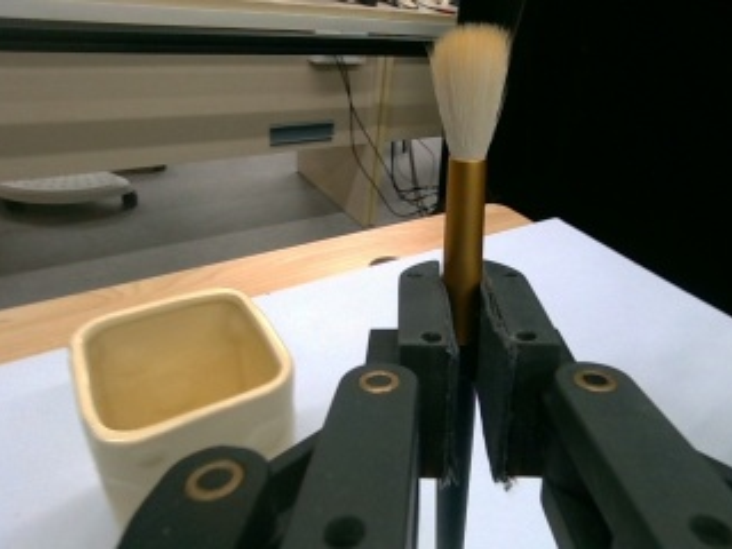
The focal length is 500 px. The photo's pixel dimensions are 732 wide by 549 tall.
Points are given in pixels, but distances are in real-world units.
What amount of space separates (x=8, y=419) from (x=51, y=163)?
1.130 m

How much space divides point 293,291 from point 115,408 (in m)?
0.211

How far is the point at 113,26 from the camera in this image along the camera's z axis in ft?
3.233

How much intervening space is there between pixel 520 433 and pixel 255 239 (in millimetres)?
1669

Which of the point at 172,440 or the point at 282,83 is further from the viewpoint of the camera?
the point at 282,83

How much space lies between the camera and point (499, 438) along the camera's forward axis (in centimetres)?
7.8

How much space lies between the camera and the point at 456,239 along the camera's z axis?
0.307 feet

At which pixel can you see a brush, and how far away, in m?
(465, 172), 0.090 m

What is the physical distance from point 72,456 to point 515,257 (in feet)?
1.421

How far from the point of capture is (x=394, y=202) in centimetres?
192.4

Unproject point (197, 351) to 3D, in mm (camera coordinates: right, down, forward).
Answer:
(-90, 41, 275)

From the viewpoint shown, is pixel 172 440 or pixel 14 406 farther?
pixel 14 406

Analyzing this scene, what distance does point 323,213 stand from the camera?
189.7 centimetres

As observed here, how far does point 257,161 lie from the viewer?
226.6cm

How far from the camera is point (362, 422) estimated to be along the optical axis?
0.061 metres

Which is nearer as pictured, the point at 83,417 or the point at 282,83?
the point at 83,417

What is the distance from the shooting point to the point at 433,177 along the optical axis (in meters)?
2.042

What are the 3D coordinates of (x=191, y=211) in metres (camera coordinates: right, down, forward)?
(-0.616, -0.223, 1.816)
